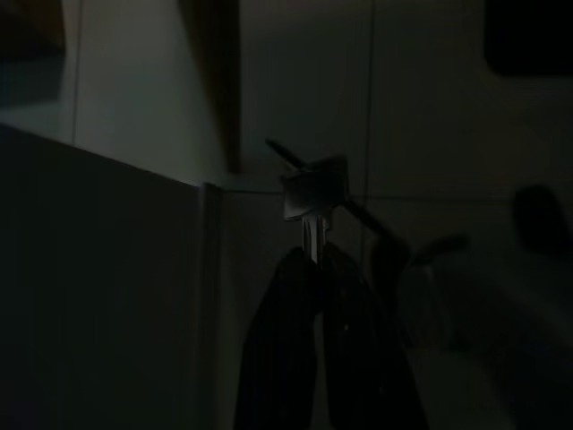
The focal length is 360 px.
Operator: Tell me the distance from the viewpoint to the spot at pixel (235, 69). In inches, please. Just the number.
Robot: 15.4
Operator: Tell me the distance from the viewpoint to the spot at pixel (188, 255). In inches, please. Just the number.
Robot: 22.5
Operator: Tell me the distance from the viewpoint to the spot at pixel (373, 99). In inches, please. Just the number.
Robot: 26.9
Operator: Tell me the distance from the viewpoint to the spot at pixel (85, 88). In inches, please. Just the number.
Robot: 30.0
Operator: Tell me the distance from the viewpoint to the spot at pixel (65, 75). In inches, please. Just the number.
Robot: 30.3
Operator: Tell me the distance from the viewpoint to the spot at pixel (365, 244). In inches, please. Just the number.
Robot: 26.4
